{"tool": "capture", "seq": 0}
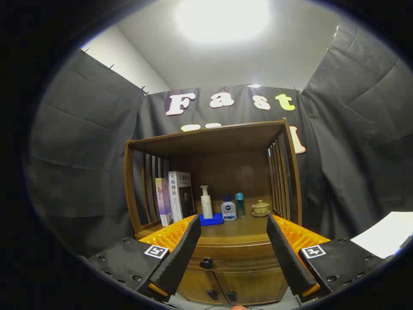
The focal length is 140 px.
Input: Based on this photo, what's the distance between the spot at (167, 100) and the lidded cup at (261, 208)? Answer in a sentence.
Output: Measured point to point, the spot at (167, 100) and the lidded cup at (261, 208) are 1563 mm apart.
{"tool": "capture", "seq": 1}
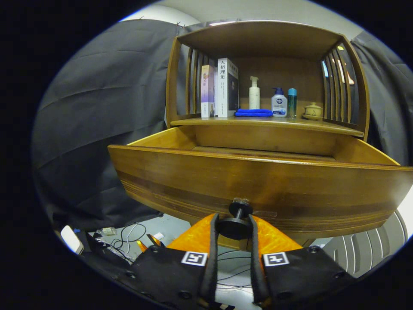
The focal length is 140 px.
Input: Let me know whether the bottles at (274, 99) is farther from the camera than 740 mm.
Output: no
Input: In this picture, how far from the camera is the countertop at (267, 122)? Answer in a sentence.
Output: The range from the camera to the countertop at (267, 122) is 290 mm.
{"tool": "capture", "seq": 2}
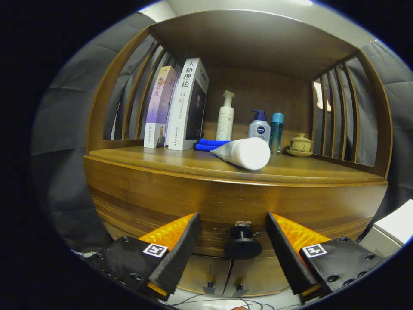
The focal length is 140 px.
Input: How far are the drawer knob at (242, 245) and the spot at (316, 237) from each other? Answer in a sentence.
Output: The direct distance between the drawer knob at (242, 245) and the spot at (316, 237) works out to 67 mm.
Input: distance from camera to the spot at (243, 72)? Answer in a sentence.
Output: Measured from the camera, the spot at (243, 72) is 473 mm away.
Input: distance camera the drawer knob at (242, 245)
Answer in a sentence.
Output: From the lens, the drawer knob at (242, 245) is about 102 mm away.
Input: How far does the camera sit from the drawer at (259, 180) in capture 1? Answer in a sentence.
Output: The camera sees the drawer at (259, 180) in capture 1 at a depth of 124 mm.
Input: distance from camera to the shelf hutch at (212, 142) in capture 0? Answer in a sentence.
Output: Relative to the camera, the shelf hutch at (212, 142) in capture 0 sits at a depth of 527 mm.
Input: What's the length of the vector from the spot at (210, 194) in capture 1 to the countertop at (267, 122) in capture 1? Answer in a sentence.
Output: The countertop at (267, 122) in capture 1 lies at a distance from the spot at (210, 194) in capture 1 of about 232 mm.
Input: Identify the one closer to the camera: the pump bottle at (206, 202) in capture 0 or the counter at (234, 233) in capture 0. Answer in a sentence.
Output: Between the pump bottle at (206, 202) in capture 0 and the counter at (234, 233) in capture 0, the one more in the foreground is the counter.
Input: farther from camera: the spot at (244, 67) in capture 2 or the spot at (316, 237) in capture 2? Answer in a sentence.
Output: Between the spot at (244, 67) in capture 2 and the spot at (316, 237) in capture 2, the more distant from the lens is the spot at (244, 67) in capture 2.
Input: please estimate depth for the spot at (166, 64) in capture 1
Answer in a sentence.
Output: The spot at (166, 64) in capture 1 lies at roughly 894 mm from the camera.
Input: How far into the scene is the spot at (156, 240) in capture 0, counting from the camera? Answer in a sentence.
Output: The camera depth at the spot at (156, 240) in capture 0 is 90 mm.
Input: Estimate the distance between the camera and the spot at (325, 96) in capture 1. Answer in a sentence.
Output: In camera coordinates, the spot at (325, 96) in capture 1 has a depth of 384 mm.
